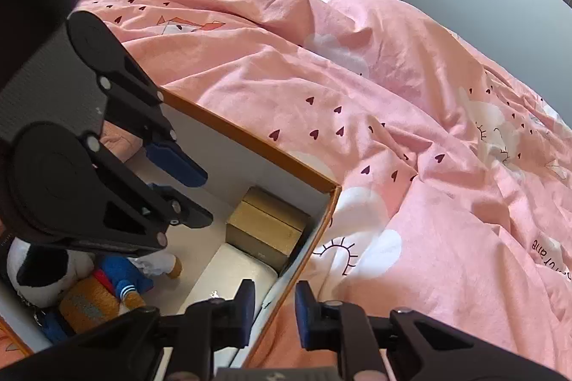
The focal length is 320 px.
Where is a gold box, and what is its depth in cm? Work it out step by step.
Location: (268, 225)
Opposite edges: (250, 255), (283, 201)
Span in pixels = sqrt((283 - 250)^2 + (255 - 201)^2) = 63 px
Real span: about 5.5 cm
Distance = focal length * real span / span in pixels = 320 * 5.5 / 63 = 27.9 cm
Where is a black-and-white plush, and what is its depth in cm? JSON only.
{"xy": [48, 269], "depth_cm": 18.3}
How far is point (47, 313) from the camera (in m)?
0.197
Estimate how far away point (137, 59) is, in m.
0.372
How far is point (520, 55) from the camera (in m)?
1.184
